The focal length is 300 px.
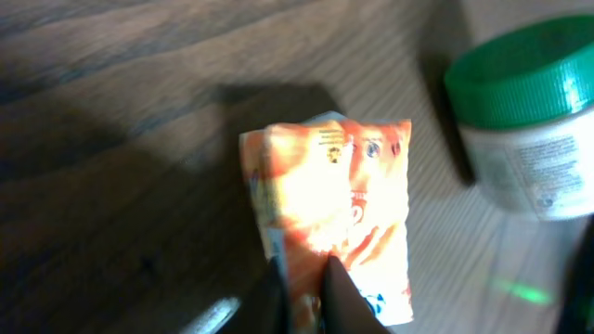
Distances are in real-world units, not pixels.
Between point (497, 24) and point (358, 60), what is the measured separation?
15.5 centimetres

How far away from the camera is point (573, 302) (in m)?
0.328

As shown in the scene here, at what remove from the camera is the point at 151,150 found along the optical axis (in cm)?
8.3

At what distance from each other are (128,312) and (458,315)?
0.191m

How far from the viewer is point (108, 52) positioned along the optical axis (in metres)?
0.076

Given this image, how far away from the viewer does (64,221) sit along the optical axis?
72mm

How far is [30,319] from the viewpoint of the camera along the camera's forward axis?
0.069 m

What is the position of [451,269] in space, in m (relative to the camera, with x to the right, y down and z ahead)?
(0.093, 0.063, 0.183)

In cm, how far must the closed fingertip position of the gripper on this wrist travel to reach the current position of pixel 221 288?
2.4

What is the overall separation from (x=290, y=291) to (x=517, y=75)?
129 millimetres

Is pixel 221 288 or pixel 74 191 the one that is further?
pixel 221 288

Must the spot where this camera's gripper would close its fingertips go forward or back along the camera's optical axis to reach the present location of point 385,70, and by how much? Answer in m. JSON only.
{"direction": "forward", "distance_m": 0.046}

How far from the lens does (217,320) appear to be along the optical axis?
0.095 metres

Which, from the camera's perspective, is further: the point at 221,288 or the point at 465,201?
the point at 465,201

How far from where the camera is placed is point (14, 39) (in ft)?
0.217

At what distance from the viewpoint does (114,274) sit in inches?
3.08

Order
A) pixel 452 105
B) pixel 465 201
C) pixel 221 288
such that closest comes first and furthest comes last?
pixel 221 288 < pixel 452 105 < pixel 465 201

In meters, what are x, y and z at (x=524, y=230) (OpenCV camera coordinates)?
(0.194, 0.054, 0.256)

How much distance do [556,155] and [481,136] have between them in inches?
1.20

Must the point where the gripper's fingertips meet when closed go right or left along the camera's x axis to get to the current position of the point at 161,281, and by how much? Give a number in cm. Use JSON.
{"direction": "left", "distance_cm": 3.8}

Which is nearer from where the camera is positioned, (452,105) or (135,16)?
(135,16)

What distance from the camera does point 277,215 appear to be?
0.255 feet

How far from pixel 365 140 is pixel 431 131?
91 millimetres

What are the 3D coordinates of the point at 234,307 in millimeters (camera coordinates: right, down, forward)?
(-21, 46, 98)

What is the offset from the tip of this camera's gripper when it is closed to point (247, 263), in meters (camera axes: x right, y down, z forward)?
(-0.016, -0.002, 0.006)

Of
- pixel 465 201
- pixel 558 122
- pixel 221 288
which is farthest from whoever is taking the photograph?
pixel 465 201

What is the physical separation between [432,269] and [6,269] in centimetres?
17.8
